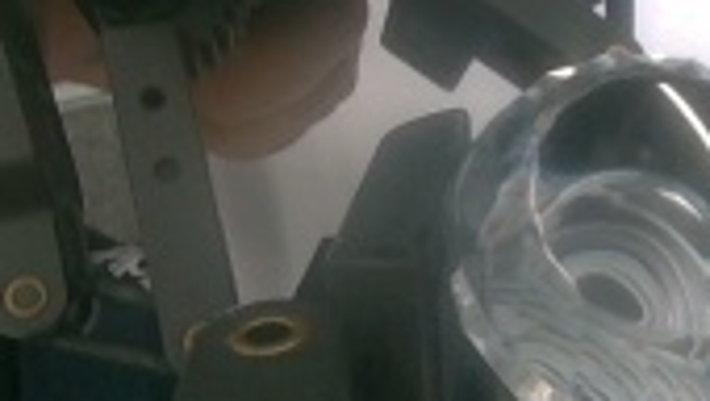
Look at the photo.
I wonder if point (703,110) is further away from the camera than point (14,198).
no

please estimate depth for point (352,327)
about 72 mm

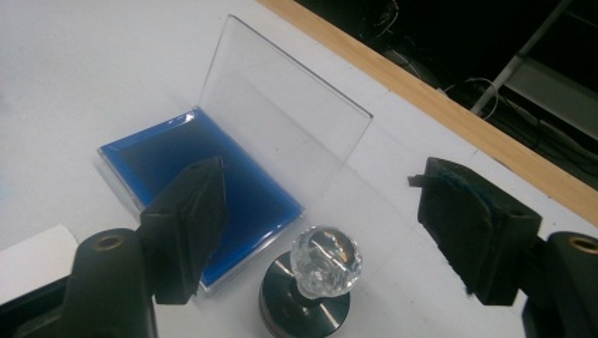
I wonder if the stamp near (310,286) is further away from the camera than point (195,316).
no

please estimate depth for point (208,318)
about 179 mm

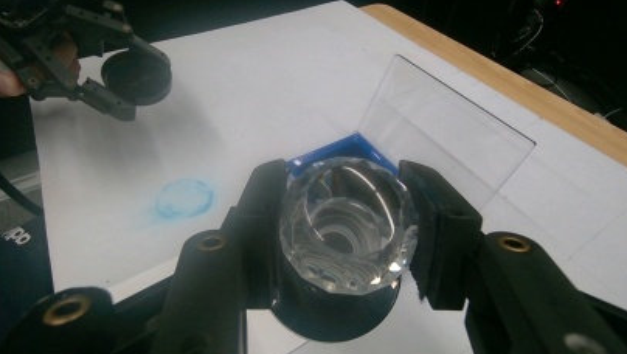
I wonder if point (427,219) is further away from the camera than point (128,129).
no

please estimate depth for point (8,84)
about 249 mm

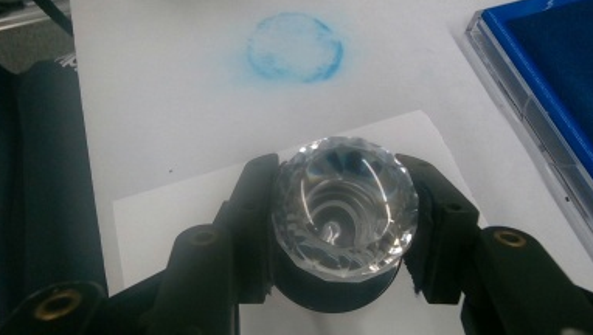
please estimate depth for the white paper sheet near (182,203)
about 144 mm

